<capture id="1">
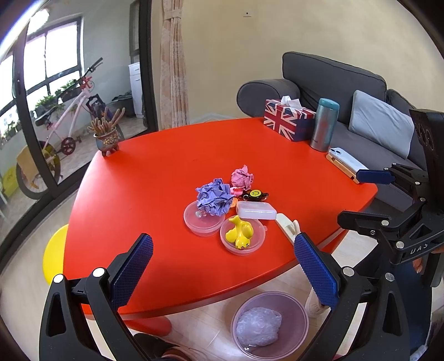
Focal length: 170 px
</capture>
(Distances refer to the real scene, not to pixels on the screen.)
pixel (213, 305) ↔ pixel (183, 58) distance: 63 inches.
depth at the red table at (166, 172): 14 inches.
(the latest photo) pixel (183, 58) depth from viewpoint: 41 inches.
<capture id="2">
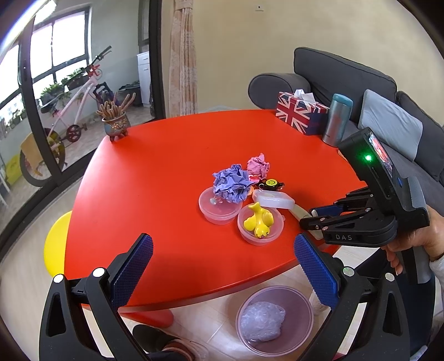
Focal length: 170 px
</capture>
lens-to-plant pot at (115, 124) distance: 15 inches.
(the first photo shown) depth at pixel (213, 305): 21 inches.
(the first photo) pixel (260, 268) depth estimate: 8 inches.
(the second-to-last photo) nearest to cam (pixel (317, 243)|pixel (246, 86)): Pixel (317, 243).
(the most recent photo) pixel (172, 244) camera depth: 8 inches.
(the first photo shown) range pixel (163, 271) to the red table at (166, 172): 9 inches.
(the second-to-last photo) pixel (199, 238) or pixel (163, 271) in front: Pixel (163, 271).
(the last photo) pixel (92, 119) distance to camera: 71 inches.
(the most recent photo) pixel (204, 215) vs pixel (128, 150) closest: Pixel (204, 215).
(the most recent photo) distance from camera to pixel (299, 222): 9 inches.
